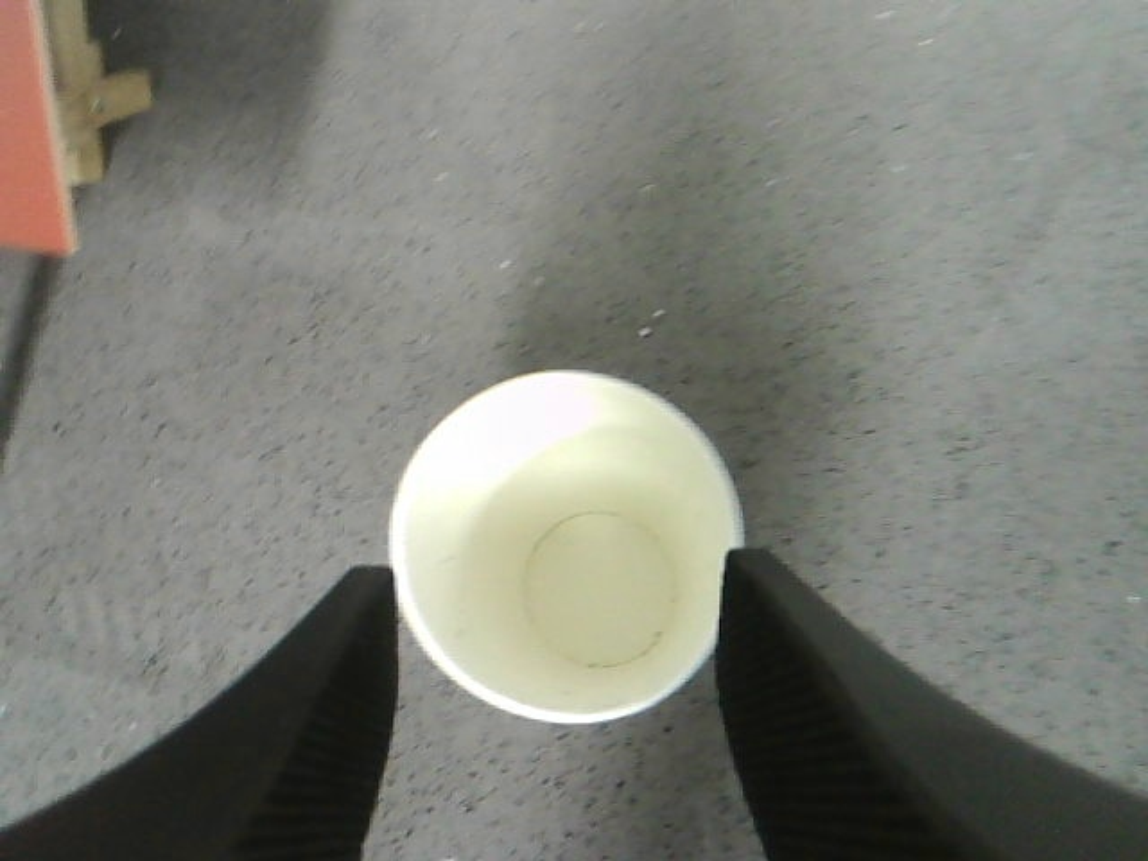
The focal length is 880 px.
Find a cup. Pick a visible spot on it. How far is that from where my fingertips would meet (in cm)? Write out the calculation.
Where the fingertips would meet: pixel (555, 612), depth ~ 12.0 cm
Cup: pixel (567, 512), depth ~ 33.9 cm
Ahead = object depth - fingertip depth = 33.9 - 12.0 = 21.9 cm
Right of the fingertips ~ 0.5 cm
Down from the fingertips ~ 1.6 cm
Distance = sqrt(ahead**2 + right**2 + down**2) = sqrt(21.9**2 + 0.5**2 + 1.6**2) = 22.0 cm
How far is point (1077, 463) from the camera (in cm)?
33.5
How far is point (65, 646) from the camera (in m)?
0.36
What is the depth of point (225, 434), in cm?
38.3
